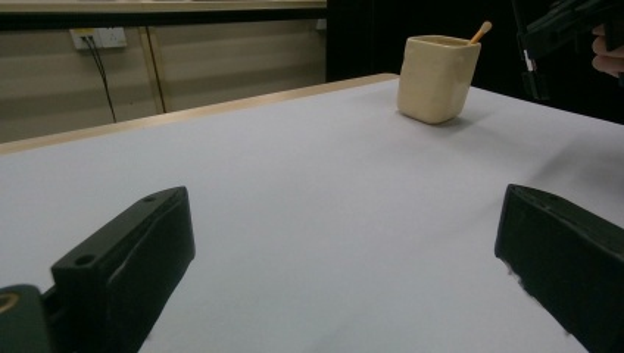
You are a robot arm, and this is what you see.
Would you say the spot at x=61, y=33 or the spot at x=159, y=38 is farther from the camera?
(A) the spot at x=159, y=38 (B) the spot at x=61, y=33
A
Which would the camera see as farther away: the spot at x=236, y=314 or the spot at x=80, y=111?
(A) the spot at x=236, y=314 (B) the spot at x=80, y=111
B
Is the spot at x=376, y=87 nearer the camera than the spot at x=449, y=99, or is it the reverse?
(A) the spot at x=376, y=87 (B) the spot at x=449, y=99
B
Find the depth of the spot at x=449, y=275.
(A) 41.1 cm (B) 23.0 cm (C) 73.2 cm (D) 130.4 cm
B
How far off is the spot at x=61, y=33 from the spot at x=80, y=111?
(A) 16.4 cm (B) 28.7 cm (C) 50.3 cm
B
